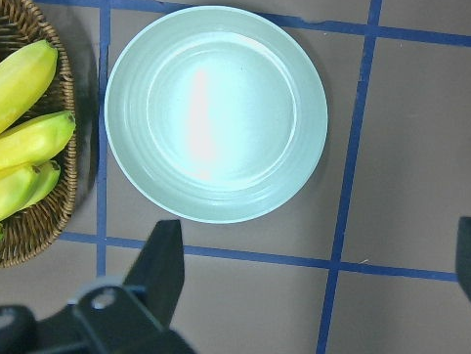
How wide should I open the fingers to get around the plate? Reply in plain English. -> It measures about 19.6 centimeters.
